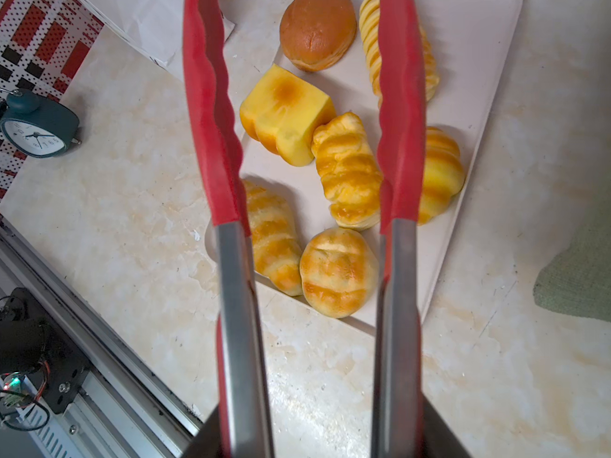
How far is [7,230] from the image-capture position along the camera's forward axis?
1.887 ft

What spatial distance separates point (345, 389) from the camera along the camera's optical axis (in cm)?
30.5

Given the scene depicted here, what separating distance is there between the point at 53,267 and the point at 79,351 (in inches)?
5.61

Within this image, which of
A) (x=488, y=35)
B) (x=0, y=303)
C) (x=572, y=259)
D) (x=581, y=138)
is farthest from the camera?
(x=0, y=303)

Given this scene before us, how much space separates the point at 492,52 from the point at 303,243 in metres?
0.280

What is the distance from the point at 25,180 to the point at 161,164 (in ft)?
0.987

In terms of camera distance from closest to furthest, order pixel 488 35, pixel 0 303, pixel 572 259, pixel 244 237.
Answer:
pixel 244 237, pixel 572 259, pixel 488 35, pixel 0 303

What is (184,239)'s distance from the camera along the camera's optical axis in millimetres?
417

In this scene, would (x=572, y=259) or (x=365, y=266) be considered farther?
(x=365, y=266)

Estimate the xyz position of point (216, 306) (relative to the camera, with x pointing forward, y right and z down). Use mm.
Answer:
(377, -105, 85)

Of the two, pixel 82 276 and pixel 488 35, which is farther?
pixel 82 276

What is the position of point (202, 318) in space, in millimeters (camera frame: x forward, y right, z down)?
(380, -122, 100)

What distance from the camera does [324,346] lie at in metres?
0.322

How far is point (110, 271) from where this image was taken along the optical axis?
1.474ft

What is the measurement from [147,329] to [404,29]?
424 mm

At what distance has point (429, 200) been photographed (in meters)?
0.285

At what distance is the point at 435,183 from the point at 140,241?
1.265ft

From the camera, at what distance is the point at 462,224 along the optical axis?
301 millimetres

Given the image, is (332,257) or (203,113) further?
(332,257)

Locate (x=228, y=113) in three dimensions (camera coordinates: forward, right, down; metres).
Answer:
(0.084, -0.020, -0.028)

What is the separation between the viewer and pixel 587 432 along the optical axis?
234 millimetres

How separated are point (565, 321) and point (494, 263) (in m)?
0.068

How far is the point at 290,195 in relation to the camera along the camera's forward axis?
374mm
